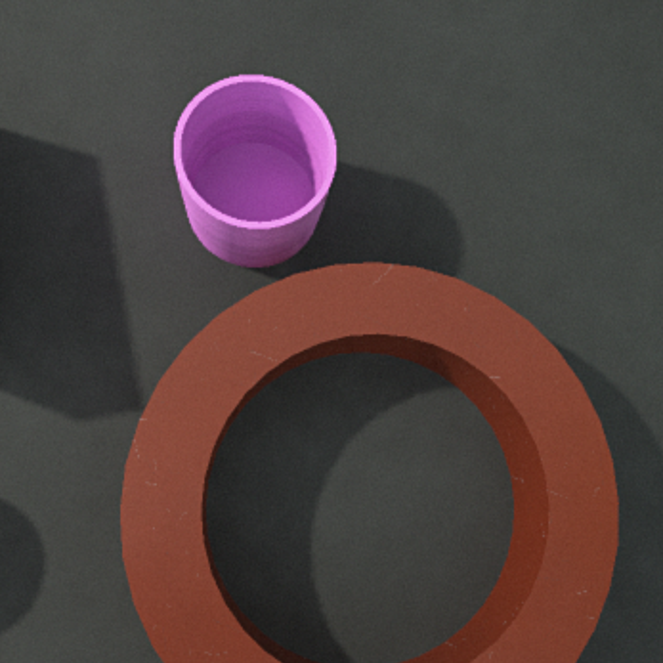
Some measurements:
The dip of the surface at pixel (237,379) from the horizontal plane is 1 degree.
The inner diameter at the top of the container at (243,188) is 1.3 inches.
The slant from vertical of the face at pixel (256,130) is 2 degrees.
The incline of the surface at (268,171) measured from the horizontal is 0 degrees.
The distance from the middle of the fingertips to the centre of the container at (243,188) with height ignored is 3.9 inches.
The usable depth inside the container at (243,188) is 1.2 inches.
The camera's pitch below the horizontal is 77 degrees.
